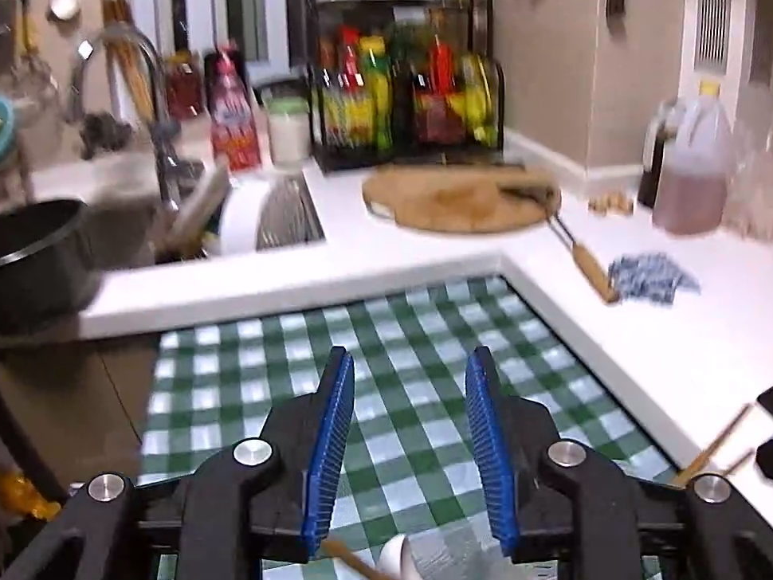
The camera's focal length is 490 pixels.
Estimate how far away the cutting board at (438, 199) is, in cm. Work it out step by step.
Physical size ≈ 33.4 cm
Edge pixels: (363, 199), (559, 199)
Size in the image = 559 - 363 = 196 px
Distance = focal length * physical size / size in the image = 490 * 33.4 / 196 = 83.5 cm
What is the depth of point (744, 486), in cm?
29.7
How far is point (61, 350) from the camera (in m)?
0.545
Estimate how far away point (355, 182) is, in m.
0.950
